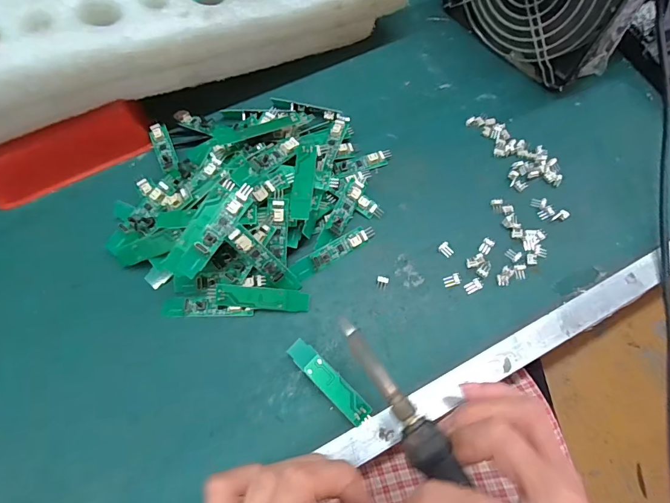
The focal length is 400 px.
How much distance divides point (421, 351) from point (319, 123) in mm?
199

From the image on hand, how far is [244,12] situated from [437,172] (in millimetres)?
185

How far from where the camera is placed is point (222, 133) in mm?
318

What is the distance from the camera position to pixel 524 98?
1.155 feet

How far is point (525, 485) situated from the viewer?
0.612 feet

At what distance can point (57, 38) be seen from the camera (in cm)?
24.8

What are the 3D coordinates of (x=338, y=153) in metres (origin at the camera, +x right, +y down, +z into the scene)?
(0.003, -0.079, 0.321)

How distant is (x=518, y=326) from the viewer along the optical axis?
275 millimetres

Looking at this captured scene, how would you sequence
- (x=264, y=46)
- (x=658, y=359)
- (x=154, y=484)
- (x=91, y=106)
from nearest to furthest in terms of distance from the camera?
(x=154, y=484) < (x=91, y=106) < (x=264, y=46) < (x=658, y=359)

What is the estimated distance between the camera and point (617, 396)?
0.953 metres

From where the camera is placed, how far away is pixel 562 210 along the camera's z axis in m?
0.303

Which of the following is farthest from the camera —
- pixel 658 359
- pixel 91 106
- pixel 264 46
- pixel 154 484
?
pixel 658 359

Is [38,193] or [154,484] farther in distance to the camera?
[38,193]

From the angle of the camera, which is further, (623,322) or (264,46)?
(623,322)

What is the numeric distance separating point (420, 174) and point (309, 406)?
0.194 meters

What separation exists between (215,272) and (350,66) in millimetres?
228

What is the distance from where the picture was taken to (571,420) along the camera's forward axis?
0.955 metres

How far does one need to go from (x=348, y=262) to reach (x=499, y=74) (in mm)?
229

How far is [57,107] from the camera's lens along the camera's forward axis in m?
0.273

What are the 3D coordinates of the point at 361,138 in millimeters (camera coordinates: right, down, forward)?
(22, -94, 334)

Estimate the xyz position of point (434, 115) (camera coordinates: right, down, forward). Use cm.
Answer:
(8.6, -11.8, 34.8)

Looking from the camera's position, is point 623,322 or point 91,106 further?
point 623,322

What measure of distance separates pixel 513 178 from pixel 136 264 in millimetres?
293
